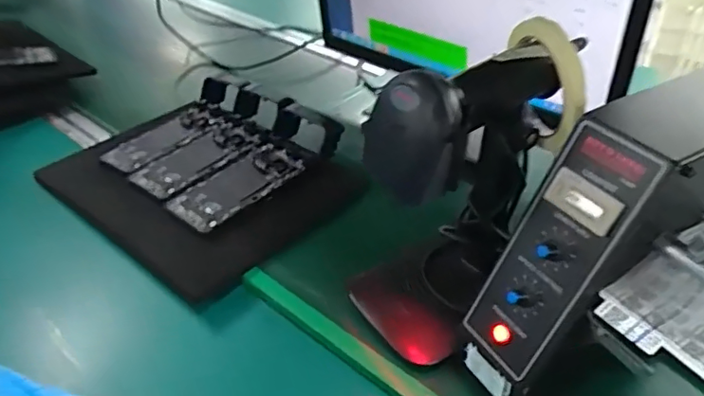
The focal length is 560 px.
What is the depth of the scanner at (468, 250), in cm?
46.3
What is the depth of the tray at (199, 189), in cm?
66.0
